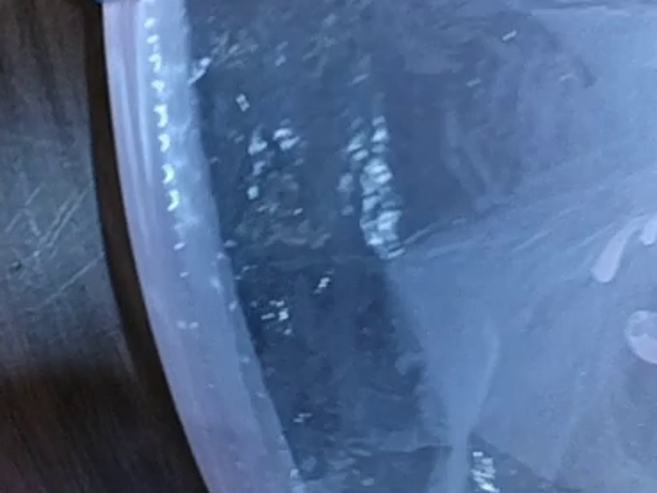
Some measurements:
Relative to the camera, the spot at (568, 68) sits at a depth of 20 centimeters.
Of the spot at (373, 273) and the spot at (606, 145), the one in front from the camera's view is the spot at (373, 273).
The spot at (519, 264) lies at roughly 19 centimeters from the camera.
